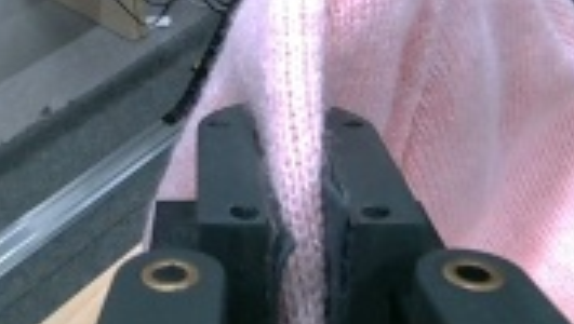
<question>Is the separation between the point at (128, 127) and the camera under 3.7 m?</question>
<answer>Yes.</answer>
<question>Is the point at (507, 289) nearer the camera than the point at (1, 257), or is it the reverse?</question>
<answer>The point at (507, 289).</answer>
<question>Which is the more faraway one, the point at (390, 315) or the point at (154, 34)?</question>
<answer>The point at (154, 34).</answer>
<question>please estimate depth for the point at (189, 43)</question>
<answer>1.76 m.</answer>
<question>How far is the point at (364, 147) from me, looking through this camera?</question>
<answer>0.10 m.</answer>
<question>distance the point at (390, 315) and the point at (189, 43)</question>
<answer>1.73 m.</answer>
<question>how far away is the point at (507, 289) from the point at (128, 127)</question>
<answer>1.51 m.</answer>
